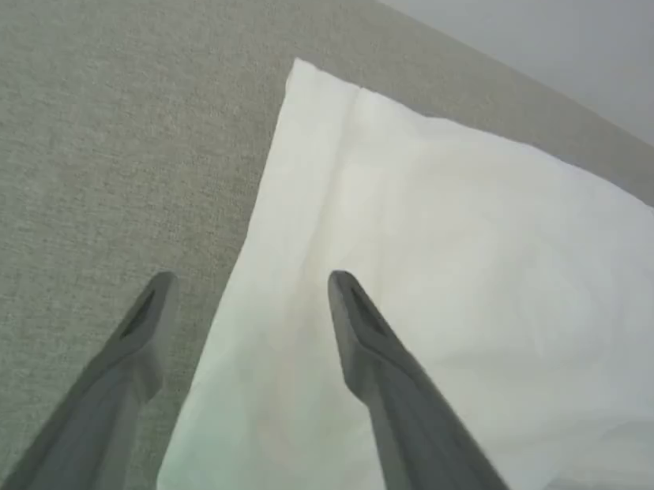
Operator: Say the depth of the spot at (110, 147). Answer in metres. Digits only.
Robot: 0.156
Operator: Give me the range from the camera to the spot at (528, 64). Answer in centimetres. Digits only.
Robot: 63.5
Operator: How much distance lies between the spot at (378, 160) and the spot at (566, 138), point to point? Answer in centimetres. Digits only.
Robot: 26.8
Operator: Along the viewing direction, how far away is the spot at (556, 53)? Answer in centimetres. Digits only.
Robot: 62.1
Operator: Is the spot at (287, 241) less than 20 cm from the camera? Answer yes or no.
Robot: Yes
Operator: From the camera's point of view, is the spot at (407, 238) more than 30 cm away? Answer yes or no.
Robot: No
